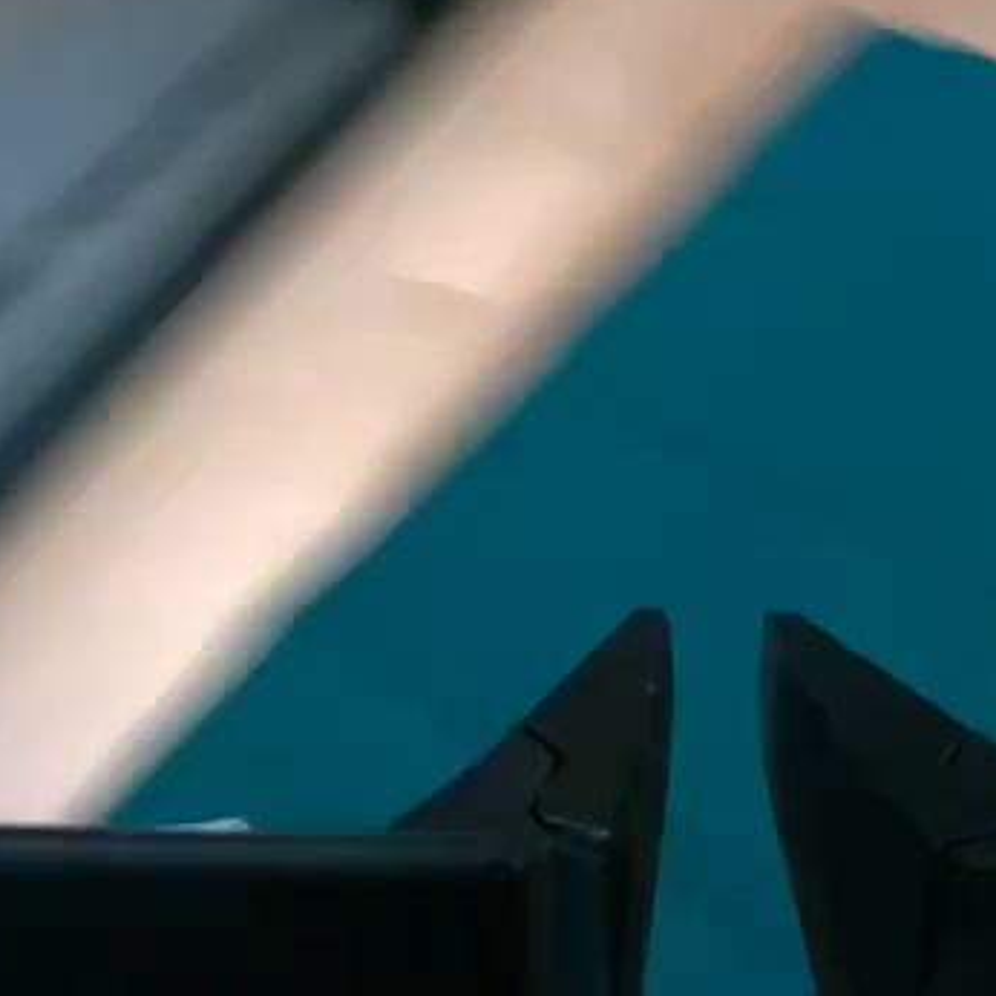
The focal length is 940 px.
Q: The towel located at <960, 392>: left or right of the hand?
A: Right.
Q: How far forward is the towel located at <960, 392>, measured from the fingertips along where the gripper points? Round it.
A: ~20 centimeters.
